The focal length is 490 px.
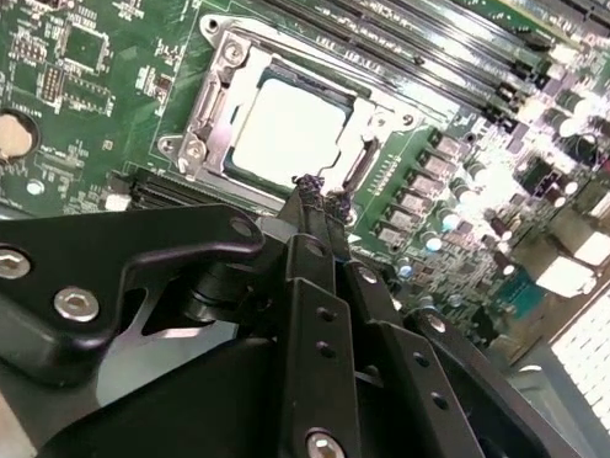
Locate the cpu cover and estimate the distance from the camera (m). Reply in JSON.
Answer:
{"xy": [203, 100], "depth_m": 0.207}

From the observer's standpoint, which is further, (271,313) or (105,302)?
(271,313)

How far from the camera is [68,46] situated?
19.8 centimetres

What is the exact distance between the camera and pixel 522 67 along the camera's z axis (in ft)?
0.694

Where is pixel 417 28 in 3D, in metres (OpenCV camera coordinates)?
(0.045, -0.081, 0.203)

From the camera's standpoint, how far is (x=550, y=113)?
0.746 ft

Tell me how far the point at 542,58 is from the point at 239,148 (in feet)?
0.431

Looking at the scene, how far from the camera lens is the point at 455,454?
7.2 centimetres

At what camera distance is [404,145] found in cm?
23.0

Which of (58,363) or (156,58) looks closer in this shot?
(58,363)

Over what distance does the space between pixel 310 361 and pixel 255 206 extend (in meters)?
0.170

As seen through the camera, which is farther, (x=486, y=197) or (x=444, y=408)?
(x=486, y=197)

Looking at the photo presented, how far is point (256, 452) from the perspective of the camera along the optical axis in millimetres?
65

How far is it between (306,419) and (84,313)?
0.035m

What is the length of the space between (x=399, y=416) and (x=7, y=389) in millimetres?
60

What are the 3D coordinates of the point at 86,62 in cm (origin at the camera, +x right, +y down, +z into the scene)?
(-9.2, -7.0, 20.1)

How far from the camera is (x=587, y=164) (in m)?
0.224

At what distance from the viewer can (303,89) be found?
0.209 m
